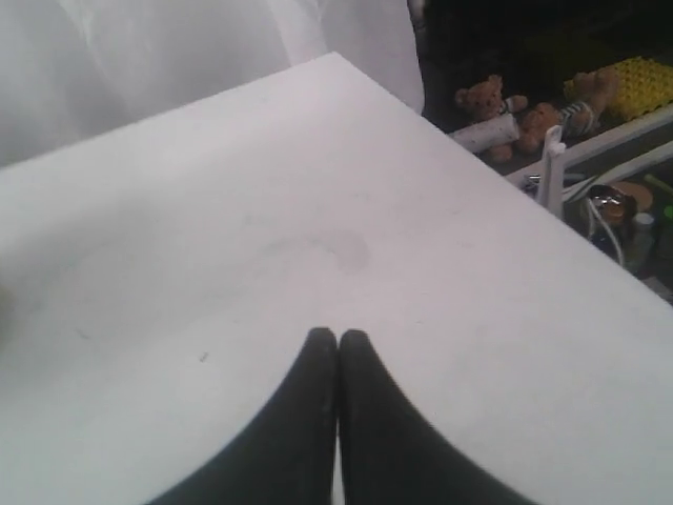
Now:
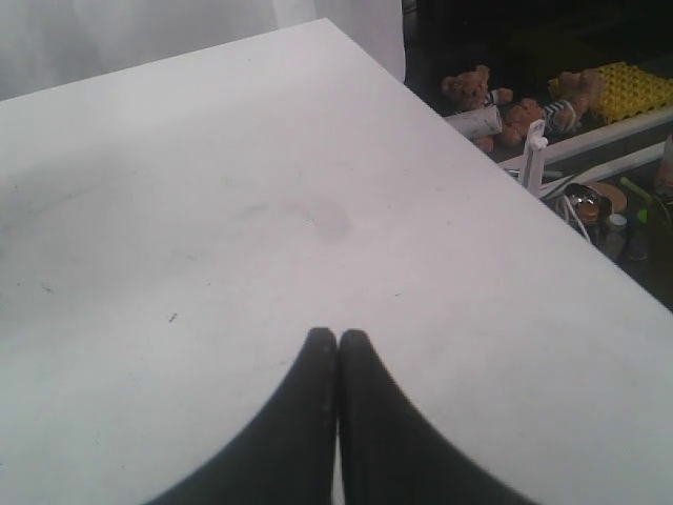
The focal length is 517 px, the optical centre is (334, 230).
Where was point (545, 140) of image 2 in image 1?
[562, 145]
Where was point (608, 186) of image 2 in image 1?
[632, 185]
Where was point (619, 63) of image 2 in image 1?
[635, 58]
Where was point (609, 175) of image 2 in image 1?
[632, 173]
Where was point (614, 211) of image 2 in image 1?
[640, 210]
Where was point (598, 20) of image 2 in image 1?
[609, 17]
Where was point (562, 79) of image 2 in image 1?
[576, 80]
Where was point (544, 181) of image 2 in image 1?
[566, 185]
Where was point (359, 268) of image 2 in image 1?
[379, 299]
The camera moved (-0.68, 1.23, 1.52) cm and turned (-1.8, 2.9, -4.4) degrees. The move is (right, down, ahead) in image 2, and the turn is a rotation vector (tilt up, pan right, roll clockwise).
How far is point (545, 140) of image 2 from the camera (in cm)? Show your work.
Match in image 1: (562, 145)
Lens distortion: small
Without the rotation = (562, 145) rotated by (1.8, -2.9, 4.4) degrees = (539, 147)
Disparity in y = 147 − 140 = 7 px, too small to triangulate
Estimated depth ≈ 114.2 cm
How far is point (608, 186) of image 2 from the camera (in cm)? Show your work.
Match in image 1: (632, 185)
Lens distortion: small
Without the rotation = (632, 185) rotated by (1.8, -2.9, 4.4) degrees = (602, 192)
Disparity in x = 602 − 608 = -6 px, too small to triangulate
Estimated depth ≈ 142.4 cm
